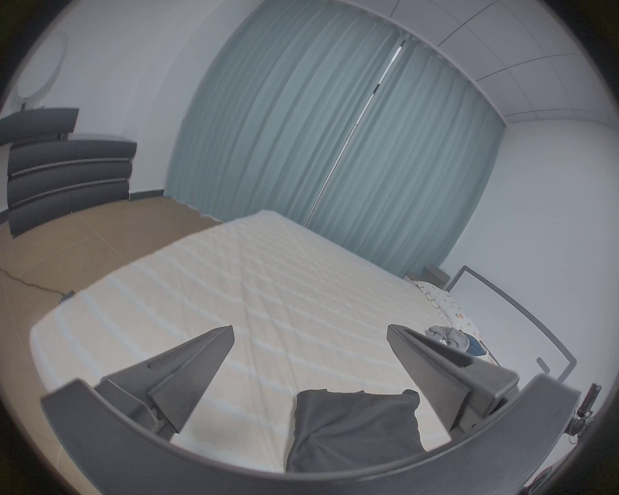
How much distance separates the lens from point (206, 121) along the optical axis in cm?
125.1

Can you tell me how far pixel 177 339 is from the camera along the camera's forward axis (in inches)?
9.13

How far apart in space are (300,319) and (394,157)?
1601mm

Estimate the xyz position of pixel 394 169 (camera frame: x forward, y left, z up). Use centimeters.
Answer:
(137.7, -80.9, 72.9)

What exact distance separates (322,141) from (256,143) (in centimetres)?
60.5

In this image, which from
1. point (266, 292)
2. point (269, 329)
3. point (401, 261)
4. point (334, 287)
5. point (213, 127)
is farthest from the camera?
point (401, 261)

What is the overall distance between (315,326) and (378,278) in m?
0.797

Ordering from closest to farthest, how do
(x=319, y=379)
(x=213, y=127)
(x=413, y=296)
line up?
(x=319, y=379) → (x=413, y=296) → (x=213, y=127)

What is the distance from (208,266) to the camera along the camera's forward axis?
0.440 metres

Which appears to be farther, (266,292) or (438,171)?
(438,171)

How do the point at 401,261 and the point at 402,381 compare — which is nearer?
the point at 402,381

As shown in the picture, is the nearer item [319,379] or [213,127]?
[319,379]

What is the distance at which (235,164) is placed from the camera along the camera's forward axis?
55.68 inches

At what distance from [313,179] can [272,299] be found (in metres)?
1.259

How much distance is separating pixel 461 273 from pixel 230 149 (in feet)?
8.646

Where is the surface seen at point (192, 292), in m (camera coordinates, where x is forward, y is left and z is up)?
(0.340, 0.272, -0.105)

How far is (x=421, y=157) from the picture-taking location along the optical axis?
1309 mm

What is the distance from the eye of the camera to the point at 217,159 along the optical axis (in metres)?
1.394

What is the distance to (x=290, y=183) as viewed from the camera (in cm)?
146.9

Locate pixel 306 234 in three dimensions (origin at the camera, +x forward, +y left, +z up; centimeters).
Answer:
(120.4, 1.3, 9.6)

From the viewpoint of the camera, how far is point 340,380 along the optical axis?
31.8 centimetres

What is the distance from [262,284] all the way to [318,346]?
24.3 cm

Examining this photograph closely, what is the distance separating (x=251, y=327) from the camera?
0.345 m
